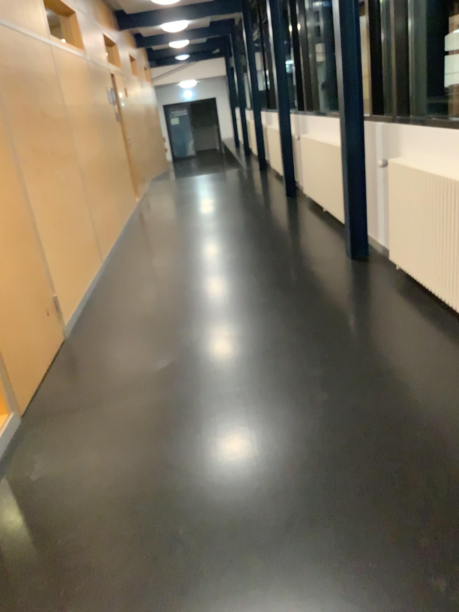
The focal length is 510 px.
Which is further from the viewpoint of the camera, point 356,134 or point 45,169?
point 356,134

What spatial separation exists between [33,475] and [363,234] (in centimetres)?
314

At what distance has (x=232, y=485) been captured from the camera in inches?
78.5

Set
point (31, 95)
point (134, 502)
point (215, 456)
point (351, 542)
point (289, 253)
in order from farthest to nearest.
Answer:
point (289, 253) > point (31, 95) > point (215, 456) > point (134, 502) > point (351, 542)

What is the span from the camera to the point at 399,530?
5.55 feet

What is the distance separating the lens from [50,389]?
115 inches

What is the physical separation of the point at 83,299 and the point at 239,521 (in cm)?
289

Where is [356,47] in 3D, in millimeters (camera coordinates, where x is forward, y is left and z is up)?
(3820, -953, 1876)

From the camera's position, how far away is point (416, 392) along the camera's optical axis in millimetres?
2404

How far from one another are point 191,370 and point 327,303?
3.80 feet

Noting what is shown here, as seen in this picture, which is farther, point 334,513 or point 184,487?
point 184,487

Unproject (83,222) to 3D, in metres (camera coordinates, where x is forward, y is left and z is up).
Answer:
(4.59, 1.30, 0.69)

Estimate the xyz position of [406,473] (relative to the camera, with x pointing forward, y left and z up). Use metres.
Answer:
(1.93, -0.67, -0.66)

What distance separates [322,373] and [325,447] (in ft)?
2.01

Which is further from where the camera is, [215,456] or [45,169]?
[45,169]

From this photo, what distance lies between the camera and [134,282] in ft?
15.0

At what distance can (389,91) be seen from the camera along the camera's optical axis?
3680mm

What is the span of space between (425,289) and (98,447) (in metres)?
2.34

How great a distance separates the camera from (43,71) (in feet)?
13.5

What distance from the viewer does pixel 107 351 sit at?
3.31 metres

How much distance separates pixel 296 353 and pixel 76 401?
124cm

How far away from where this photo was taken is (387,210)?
11.5ft

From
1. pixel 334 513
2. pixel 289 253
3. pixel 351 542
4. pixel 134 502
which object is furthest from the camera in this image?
pixel 289 253
